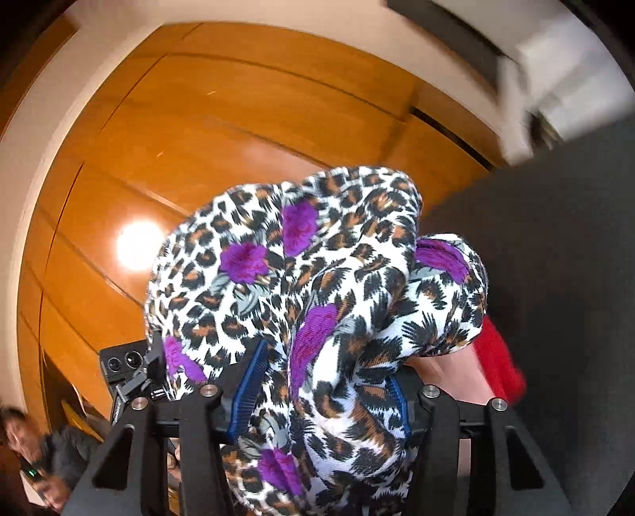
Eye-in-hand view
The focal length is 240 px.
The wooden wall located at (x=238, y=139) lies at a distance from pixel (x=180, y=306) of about 31 in.
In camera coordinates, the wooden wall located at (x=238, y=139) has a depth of 28 in.
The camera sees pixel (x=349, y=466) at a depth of 3 in.
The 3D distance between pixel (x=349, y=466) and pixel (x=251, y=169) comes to 31 in.
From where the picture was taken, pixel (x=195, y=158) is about 28 in away.
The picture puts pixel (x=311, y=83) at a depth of 28 in.
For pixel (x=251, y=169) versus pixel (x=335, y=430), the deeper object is pixel (x=251, y=169).
